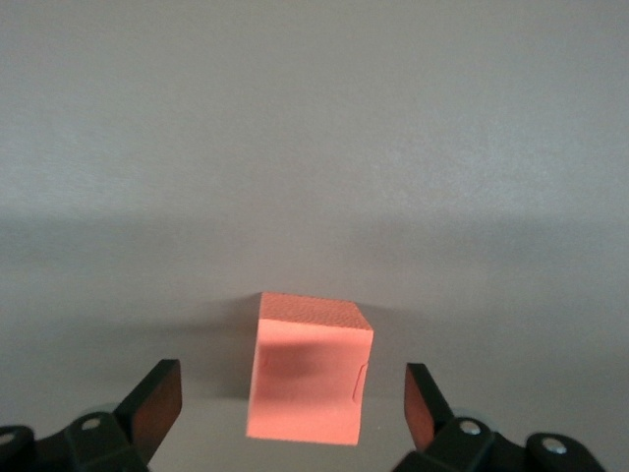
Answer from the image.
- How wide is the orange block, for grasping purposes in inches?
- It measures about 2.2 in.
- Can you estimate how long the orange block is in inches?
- 3.1 in or so.
